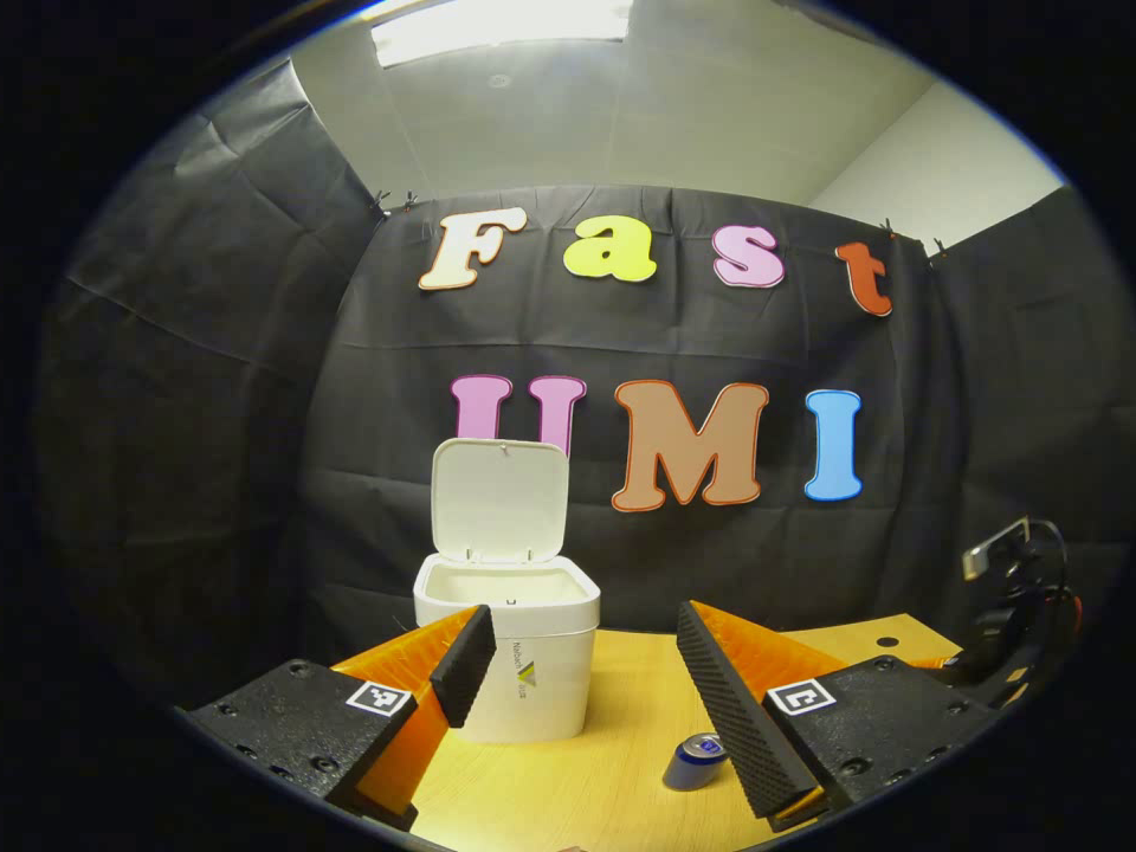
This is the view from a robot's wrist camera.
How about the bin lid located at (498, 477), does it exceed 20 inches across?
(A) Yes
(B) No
B
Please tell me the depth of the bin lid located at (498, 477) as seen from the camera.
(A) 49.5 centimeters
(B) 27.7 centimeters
A
